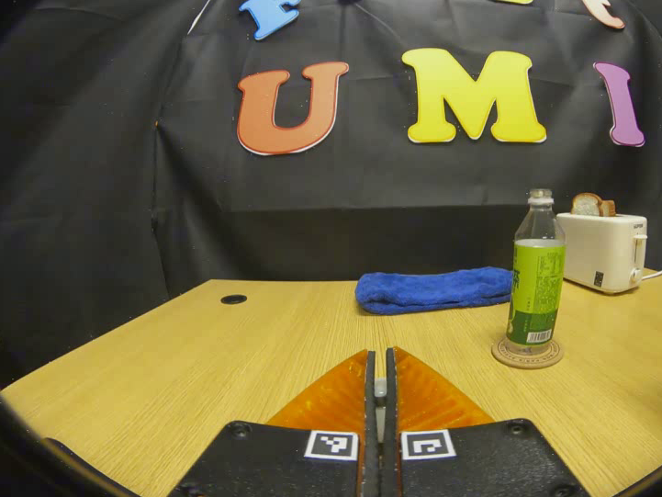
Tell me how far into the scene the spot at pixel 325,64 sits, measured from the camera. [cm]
Roughly 62.2 centimeters.
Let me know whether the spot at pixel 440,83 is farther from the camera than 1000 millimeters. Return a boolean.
False
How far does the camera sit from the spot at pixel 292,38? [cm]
It's about 64.5 centimeters away.
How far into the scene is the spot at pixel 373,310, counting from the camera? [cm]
44.2 centimeters, roughly.
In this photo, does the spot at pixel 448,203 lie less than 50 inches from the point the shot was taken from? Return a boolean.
True
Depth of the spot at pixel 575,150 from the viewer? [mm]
The spot at pixel 575,150 sits about 456 millimeters away.
